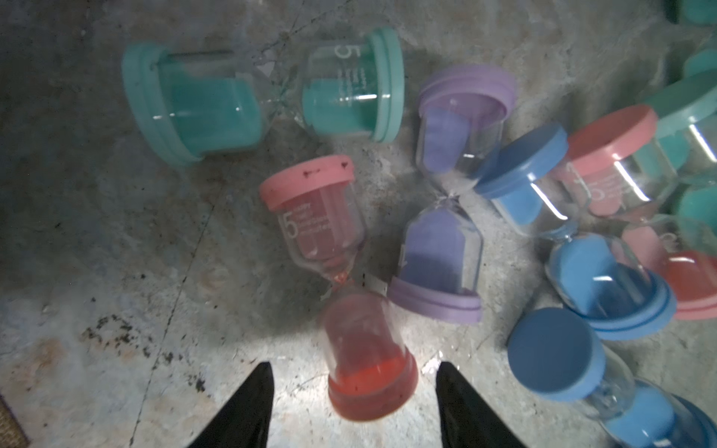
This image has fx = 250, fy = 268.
Operator: i need the depth for the surface at (581,154)
Tell me briefly.
Robot: About 0.13 metres.
Operator: What distance is the pink hourglass @ (322,217) from the camera at? Tell me briefly.
Robot: Looks like 0.10 metres.
Operator: What depth would a depth sensor at the camera report for the surface at (533,54)? Tell me briefly.
Robot: Maybe 0.15 metres.
Operator: For this image, determine the depth of the surface at (152,189). Tell me briefly.
Robot: 0.13 metres or so.
Operator: Please give distance of the surface at (549,402) from the pink hourglass @ (322,217). Tell me briefly.
Robot: They're about 0.18 metres apart.
Operator: Which is the far one, the surface at (223,252) or the surface at (549,402)? Tell me briefly.
Robot: The surface at (549,402), by depth.
Operator: What distance separates the surface at (483,345) from the camera? Tell me briefly.
Robot: Roughly 0.15 metres from the viewpoint.
